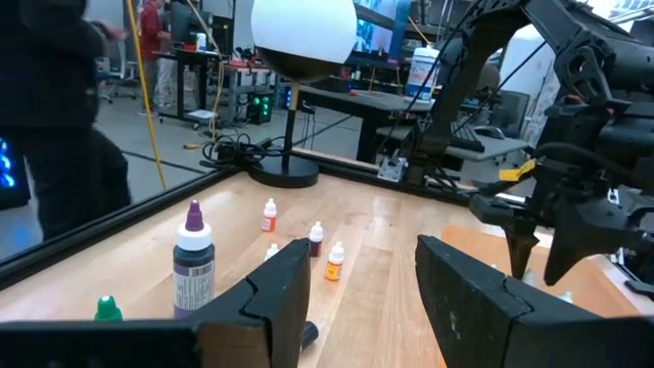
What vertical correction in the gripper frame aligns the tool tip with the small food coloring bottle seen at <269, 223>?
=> down by 16.1 centimeters
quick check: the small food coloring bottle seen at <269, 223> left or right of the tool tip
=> left
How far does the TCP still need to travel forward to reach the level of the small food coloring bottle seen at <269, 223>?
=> 34.5 centimeters
